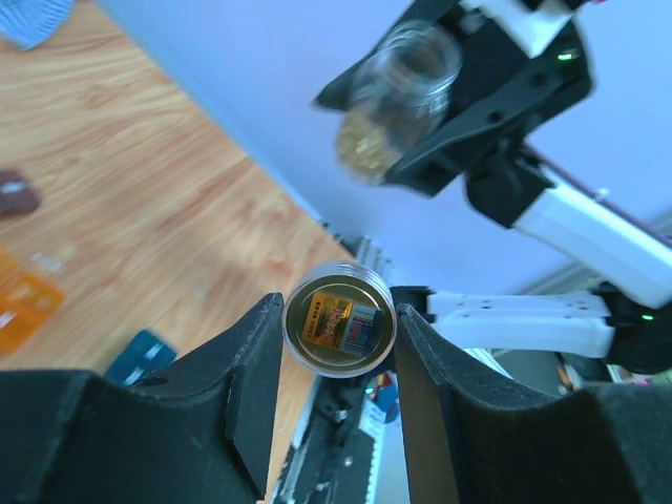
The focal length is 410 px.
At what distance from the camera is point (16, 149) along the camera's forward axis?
0.394 metres

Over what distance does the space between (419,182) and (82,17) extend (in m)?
0.593

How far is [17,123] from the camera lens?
1.343 ft

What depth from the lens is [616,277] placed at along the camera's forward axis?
0.405 meters

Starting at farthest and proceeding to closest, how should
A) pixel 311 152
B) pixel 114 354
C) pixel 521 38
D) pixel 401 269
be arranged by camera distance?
pixel 401 269 > pixel 311 152 > pixel 114 354 > pixel 521 38

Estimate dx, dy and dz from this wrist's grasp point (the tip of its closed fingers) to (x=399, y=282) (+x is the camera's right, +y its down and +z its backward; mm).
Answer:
(116, 36, -679)

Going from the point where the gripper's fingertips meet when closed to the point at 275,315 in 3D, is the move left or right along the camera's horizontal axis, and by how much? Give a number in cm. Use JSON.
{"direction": "left", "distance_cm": 2.0}

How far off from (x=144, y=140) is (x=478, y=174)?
420 millimetres

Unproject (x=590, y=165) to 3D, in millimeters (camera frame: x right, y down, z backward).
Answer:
(407, -148, -666)

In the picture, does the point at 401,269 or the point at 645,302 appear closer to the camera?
the point at 645,302

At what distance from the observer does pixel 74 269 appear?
1.222 ft

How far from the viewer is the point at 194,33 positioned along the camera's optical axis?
0.682 m

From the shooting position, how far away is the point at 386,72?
0.194m

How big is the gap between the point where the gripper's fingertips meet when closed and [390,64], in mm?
120

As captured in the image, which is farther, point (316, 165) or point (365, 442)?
point (316, 165)

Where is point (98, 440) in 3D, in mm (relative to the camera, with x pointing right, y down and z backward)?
(-19, 14, -31)

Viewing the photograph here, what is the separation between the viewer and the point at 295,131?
0.738 metres

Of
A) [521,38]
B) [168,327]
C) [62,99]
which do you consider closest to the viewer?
[521,38]

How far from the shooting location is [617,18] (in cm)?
55.6

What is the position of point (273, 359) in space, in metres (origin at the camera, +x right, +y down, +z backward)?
(-0.015, 0.022, -0.088)

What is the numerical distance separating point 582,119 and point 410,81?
57.0cm

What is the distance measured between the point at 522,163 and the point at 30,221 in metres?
0.441

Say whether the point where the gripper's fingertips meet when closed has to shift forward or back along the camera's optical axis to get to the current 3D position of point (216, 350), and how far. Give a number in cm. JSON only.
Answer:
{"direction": "back", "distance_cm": 5.8}

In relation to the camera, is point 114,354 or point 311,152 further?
point 311,152

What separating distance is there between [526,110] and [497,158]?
0.310 feet

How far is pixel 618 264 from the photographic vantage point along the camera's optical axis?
395 millimetres

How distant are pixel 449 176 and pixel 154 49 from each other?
667 mm
